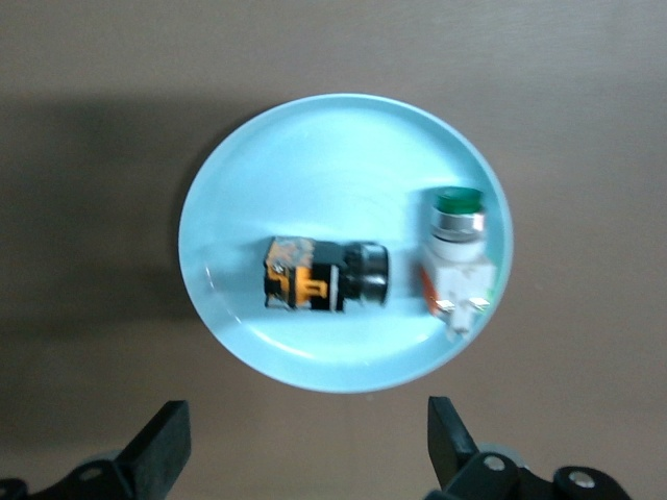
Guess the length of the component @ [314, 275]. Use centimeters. 6.6 cm.
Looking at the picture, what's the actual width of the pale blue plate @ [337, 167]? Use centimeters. Around 18.4 cm, I'd say.
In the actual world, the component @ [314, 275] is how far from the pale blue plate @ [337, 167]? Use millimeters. About 59 mm.
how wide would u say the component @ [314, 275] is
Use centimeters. Looks like 3.8 cm.
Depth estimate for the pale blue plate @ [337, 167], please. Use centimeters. Roughly 21.7 cm.
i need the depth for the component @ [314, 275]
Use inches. Somewhere near 8.3 in.
